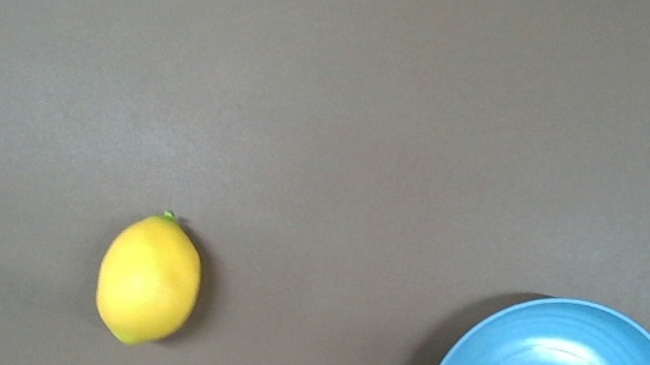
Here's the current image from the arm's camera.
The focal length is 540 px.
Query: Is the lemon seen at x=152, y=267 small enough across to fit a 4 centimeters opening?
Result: nope
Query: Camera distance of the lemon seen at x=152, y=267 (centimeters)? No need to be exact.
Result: 36 centimeters
